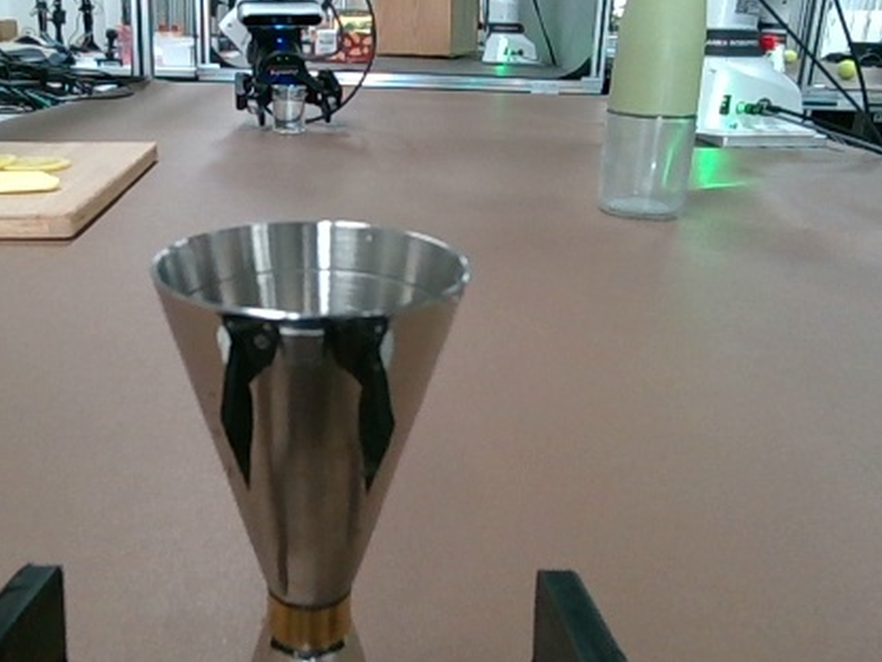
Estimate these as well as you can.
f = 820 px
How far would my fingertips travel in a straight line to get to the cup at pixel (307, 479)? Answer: Approximately 5.4 cm.
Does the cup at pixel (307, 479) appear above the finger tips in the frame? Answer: Yes.
